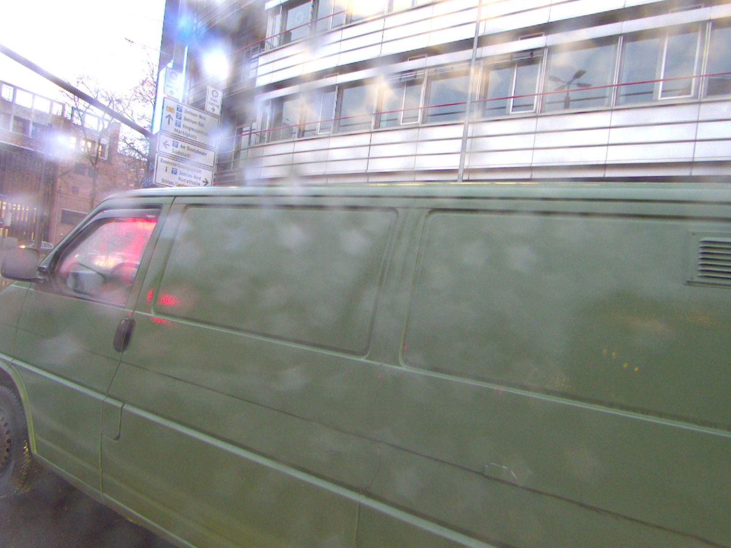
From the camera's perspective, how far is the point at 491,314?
1.21 meters

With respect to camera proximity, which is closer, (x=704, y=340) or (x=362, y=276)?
(x=704, y=340)

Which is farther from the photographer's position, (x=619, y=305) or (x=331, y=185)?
(x=331, y=185)

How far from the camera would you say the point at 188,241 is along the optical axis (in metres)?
2.03

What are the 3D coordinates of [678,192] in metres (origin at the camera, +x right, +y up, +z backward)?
(0.82, 0.20, -1.24)

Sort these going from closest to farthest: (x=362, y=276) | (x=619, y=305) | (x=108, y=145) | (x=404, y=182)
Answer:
1. (x=619, y=305)
2. (x=362, y=276)
3. (x=404, y=182)
4. (x=108, y=145)

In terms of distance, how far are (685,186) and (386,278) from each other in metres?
0.86

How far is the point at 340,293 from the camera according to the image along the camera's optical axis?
149 cm

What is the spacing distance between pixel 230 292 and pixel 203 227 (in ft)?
1.43

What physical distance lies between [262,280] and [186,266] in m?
0.42

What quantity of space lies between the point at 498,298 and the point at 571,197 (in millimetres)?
408

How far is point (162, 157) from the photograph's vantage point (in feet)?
49.0

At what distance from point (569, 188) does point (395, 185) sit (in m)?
0.59

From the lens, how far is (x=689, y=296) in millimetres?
1100

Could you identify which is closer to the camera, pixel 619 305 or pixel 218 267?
pixel 619 305

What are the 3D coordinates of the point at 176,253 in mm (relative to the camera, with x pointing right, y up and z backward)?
(-878, 92, -2037)

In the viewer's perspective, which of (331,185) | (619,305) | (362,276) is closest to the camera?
(619,305)

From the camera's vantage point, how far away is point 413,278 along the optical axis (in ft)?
4.59

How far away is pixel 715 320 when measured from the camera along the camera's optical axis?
1082 millimetres

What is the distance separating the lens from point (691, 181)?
1.29 meters

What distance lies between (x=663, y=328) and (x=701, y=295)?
0.41 feet

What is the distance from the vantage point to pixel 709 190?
1.21m

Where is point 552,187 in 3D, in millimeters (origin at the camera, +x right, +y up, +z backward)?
(583, 261, -1456)
